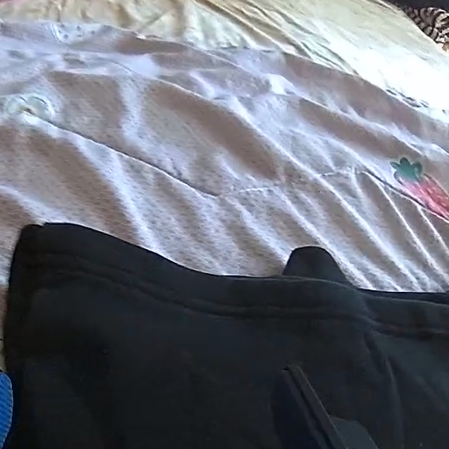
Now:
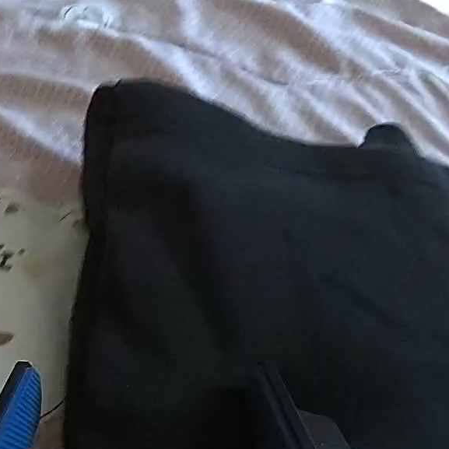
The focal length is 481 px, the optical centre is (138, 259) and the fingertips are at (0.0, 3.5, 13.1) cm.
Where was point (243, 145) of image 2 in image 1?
[160, 285]
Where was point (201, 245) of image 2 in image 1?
[108, 399]
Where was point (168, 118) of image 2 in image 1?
[87, 262]
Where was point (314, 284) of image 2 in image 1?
[221, 430]
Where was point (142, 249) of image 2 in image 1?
[53, 400]
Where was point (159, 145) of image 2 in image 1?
[76, 293]
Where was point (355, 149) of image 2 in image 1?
[275, 279]
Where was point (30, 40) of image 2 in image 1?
out of view
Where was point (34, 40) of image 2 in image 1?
out of view
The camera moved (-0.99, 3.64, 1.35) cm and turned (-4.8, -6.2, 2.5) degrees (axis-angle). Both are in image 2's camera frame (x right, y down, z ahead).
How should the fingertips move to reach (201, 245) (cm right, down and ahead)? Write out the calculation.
Match in image 1: (108, 399)
Lens distortion: small
Corrected for the turn = (108, 399) rotated by (4.8, 6.2, -2.5) degrees = (165, 356)
Disparity in y = 356 − 245 = 111 px
Pixels from centre = 356 − 259 = 97 px
Depth = (focal length × move down − pixels from centre × move ahead) ÷ disparity = (481 × 3.64 − 97 × 1.35) ÷ 111 = (1750.84 − 130.95) ÷ 111 = 1619.89 ÷ 111 = 14.6 cm
Right of the camera = (x − centre x) × depth ÷ focal length = (201 − 138) × 14.6 ÷ 481 = 1.9 cm
Down from the camera = (y − centre y) × depth ÷ focal length = (245 − 259) × 14.6 ÷ 481 = -0.4 cm
Offset = (right, down, depth) − fingertips = (1.9, -0.4, 14.6) − (0.0, 3.5, 13.1) = (1.9, -3.9, 1.5) cm
Between the fingers? no
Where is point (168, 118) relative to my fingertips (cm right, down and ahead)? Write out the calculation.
Match in image 1: (87, 262)
Lens distortion: small
Corrected for the turn = (87, 262) rotated by (4.8, 6.2, -2.5) degrees = (138, 223)
Disparity in y = 223 − 118 = 105 px
Pixels from centre = 223 − 259 = -36 px
Depth = (focal length × move down − pixels from centre × move ahead) ÷ disparity = (481 × 3.64 − (-36) × 1.35) ÷ 105 = (1750.84 − (-48.6)) ÷ 105 = 1799.44 ÷ 105 = 17.1 cm
Right of the camera ≈ 1.1 cm
Down from the camera ≈ -5.2 cm
Offset = (right, down, depth) − fingertips = (1.1, -5.2, 17.1) − (0.0, 3.5, 13.1) = (1.1, -8.7, 4.0) cm
Between the fingers? no
